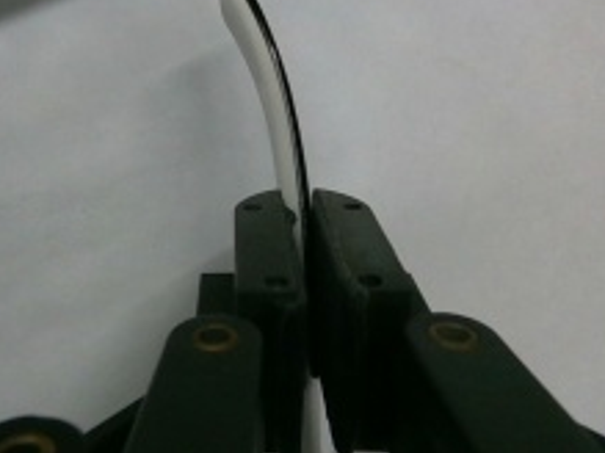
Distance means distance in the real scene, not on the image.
spatial distance the point at (56,136) to the point at (542,258) ... 11.4 cm
Distance (the point at (277,338), the point at (178,377)) ... 1.6 cm
range to the point at (542,258) ... 14.8 cm
true distance the point at (67,153) to the point at (360,62) ... 6.8 cm
measured depth of the point at (360,62) ... 13.7 cm
nearer to lens (the point at (67,153) / the point at (178,377)) ... the point at (178,377)
the point at (56,136) or the point at (584,319) nearer camera ... the point at (56,136)
depth of the point at (277,338) ... 7.6 cm
